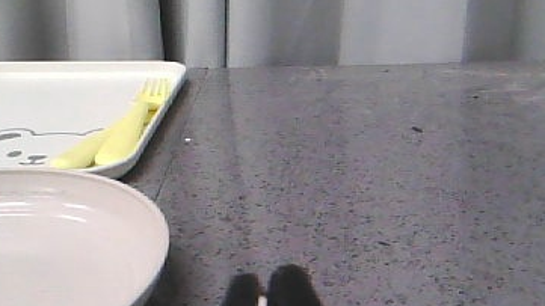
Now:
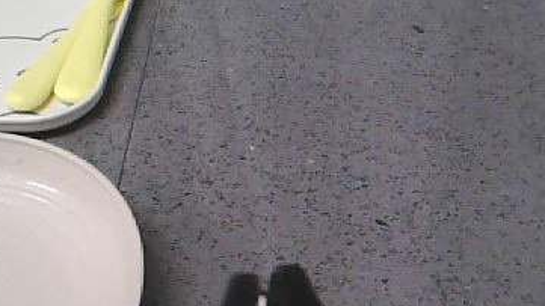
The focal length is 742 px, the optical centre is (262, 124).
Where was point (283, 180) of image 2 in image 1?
[295, 218]
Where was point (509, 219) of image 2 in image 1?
[501, 241]
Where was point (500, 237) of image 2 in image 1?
[493, 252]
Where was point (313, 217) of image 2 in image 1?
[321, 240]
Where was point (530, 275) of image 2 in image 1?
[521, 275]
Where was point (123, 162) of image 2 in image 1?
hidden
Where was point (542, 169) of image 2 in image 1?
[531, 211]
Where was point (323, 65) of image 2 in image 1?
[333, 150]
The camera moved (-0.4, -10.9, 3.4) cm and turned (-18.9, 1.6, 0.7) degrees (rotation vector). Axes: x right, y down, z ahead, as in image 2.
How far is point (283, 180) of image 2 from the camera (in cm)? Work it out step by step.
In image 1: (295, 218)
Lens distortion: small
Corrected for the turn = (295, 218) rotated by (18.9, -1.6, -0.7) degrees = (274, -30)
Disparity in y = -30 - 180 = -210 px
Pixels from centre = -30 - 124 = -154 px
Depth = (focal length × move down - pixels from centre × move ahead) / disparity = (742 × (-10.9) - (-154) × 3.4) / (-210) = (-8087.8 - (-523.6)) / (-210) = -7564.2 / (-210) = 36.0 cm
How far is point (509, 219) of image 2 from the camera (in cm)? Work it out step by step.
In image 1: (501, 241)
Lens distortion: small
Corrected for the turn = (501, 241) rotated by (18.9, -1.6, -0.7) degrees = (479, -9)
Disparity in y = -9 - 219 = -228 px
Pixels from centre = -9 - 124 = -133 px
Depth = (focal length × move down - pixels from centre × move ahead) / disparity = (742 × (-10.9) - (-133) × 3.4) / (-228) = (-8087.8 - (-452.2)) / (-228) = -7635.6 / (-228) = 33.5 cm
